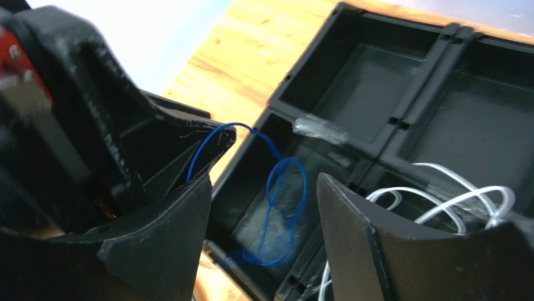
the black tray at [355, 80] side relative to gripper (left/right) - Right.
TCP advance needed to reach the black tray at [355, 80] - 0.197 meters.
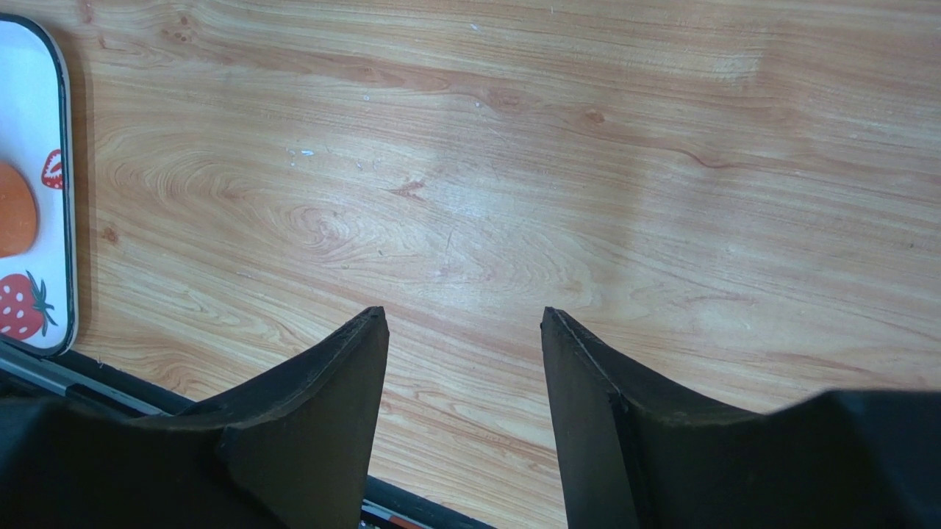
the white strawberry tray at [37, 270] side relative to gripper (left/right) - Left.
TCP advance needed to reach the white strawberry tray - 0.165 meters.
